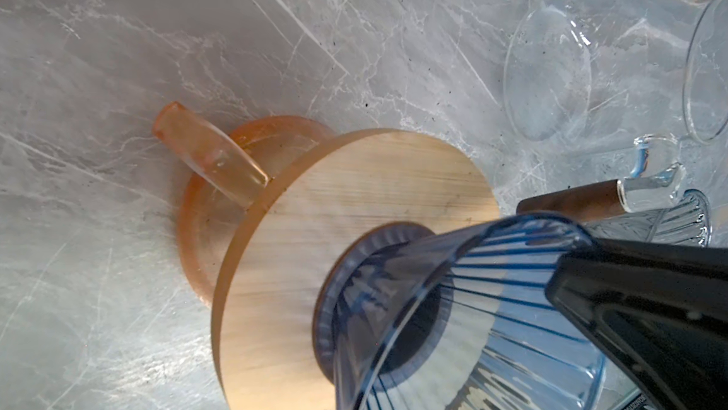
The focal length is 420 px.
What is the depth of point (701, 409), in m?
0.114
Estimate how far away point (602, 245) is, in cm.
12.0
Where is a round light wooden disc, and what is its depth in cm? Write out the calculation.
Pixel: (371, 179)
Endpoints: (227, 401), (432, 137)
Size in the image = √((432 - 227)² + (401 - 137)²) = 334 px
Real size ≈ 10.2 cm
Distance from the camera = focal length × real size / size in the image = 420 × 10.2 / 334 = 12.8 cm
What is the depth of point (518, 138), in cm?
32.3
